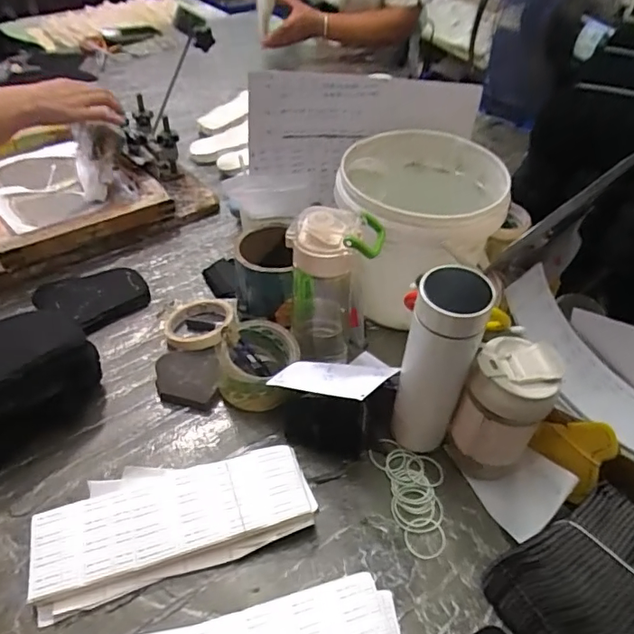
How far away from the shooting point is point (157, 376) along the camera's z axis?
2.090 ft

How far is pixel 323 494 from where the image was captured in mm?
542

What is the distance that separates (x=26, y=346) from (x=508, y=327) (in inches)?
19.71

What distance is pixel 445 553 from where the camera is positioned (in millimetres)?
500

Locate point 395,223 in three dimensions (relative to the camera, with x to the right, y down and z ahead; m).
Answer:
(0.087, -0.104, 0.580)

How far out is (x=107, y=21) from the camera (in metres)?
1.429

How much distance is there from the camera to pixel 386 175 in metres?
0.679

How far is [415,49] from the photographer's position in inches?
58.54

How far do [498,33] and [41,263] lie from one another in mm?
1038

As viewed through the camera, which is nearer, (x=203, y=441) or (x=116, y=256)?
(x=203, y=441)

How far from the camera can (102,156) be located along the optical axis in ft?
2.649

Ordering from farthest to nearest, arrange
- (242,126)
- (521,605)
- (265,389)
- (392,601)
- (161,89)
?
1. (161,89)
2. (242,126)
3. (265,389)
4. (392,601)
5. (521,605)

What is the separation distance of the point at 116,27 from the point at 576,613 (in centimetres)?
164.0

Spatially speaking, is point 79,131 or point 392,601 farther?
point 79,131

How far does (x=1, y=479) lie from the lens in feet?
1.769

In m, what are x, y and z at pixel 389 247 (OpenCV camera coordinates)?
(0.085, -0.082, 0.606)

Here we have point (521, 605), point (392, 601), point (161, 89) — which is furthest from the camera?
point (161, 89)

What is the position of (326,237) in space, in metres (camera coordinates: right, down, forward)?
(0.010, -0.080, 0.529)

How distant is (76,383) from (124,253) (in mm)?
309

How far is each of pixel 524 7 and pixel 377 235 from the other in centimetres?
86.4

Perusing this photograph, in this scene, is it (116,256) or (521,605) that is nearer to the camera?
(521,605)

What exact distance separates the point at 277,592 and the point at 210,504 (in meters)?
0.103

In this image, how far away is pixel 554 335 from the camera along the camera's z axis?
1.881ft
